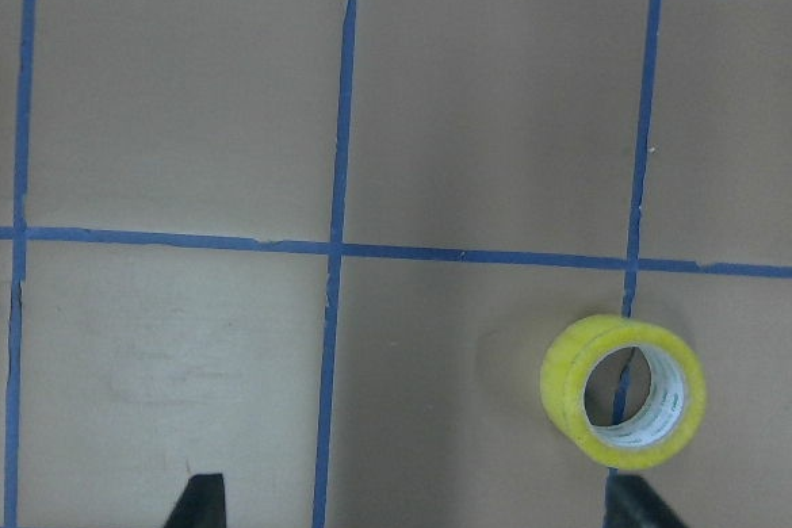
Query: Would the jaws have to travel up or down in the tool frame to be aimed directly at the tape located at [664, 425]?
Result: You'd move down.
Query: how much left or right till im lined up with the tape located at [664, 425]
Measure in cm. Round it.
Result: From here, 22cm to the right.
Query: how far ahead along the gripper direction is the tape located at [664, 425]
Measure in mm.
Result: Approx. 313mm.
